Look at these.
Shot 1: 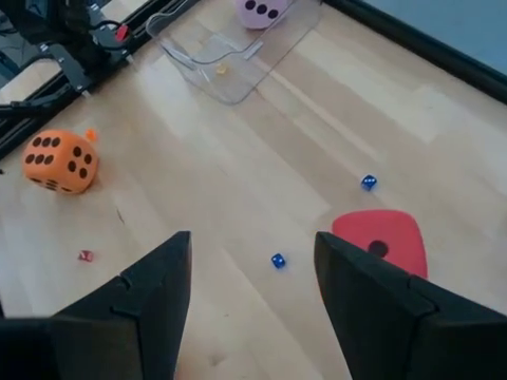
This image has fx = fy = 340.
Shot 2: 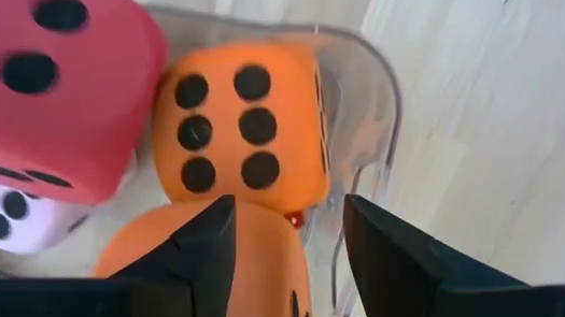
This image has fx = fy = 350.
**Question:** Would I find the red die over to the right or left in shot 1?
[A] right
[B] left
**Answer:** [A] right

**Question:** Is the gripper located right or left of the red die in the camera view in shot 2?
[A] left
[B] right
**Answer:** [B] right

